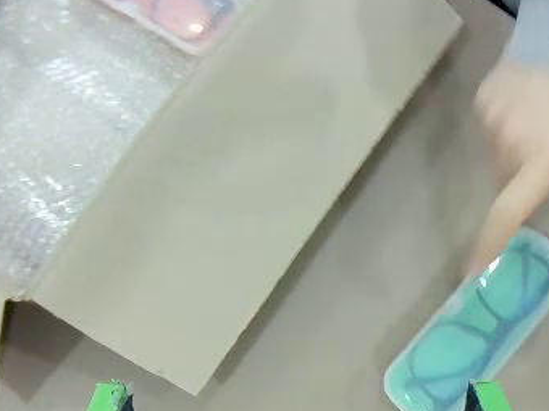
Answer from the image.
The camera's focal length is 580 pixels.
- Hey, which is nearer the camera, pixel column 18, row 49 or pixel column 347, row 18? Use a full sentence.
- For pixel column 18, row 49 versus pixel column 347, row 18, closer to the camera is pixel column 347, row 18.
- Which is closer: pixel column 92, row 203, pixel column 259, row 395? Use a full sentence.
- Between pixel column 92, row 203 and pixel column 259, row 395, the one that comes first in depth is pixel column 92, row 203.
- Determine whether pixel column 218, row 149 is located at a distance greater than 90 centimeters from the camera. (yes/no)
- no
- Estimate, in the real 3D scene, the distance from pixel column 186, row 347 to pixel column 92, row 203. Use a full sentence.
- The straight-line distance between pixel column 186, row 347 and pixel column 92, row 203 is 11.0 centimeters.
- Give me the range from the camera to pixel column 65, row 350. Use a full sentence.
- From where the picture was taken, pixel column 65, row 350 is about 41.6 centimeters away.
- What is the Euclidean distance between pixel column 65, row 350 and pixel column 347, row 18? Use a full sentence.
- A straight line from pixel column 65, row 350 to pixel column 347, row 18 would be 31.7 centimeters long.
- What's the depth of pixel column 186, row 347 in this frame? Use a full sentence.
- Judging by eye, pixel column 186, row 347 is 36.7 centimeters from the camera.
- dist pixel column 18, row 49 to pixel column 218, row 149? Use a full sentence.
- Taking depth into account, pixel column 18, row 49 and pixel column 218, row 149 are 24.0 centimeters apart.
